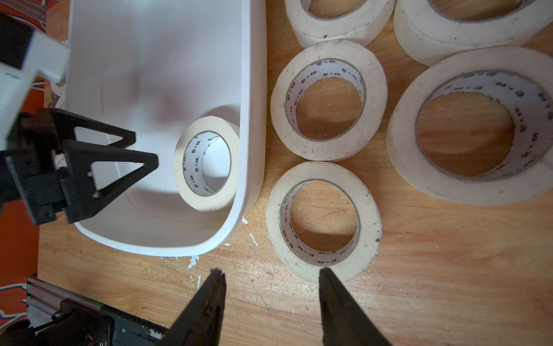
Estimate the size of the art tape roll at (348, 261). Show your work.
Actual span ≈ 11.2 cm
Edges: (273, 247), (372, 198)
Apparent span = √((372 − 273)² + (247 − 198)²) = 110 px
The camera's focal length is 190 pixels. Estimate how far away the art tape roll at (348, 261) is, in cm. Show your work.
Distance from the camera = focal length × actual span / apparent span = 190 × 11.2 / 110 = 19.3 cm
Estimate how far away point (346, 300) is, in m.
0.071
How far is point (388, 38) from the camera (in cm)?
21.1
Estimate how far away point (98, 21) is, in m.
0.348
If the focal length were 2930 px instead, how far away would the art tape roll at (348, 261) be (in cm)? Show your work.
Distance from the camera = focal length × actual span / apparent span = 2930 × 11.2 / 110 = 298.3 cm
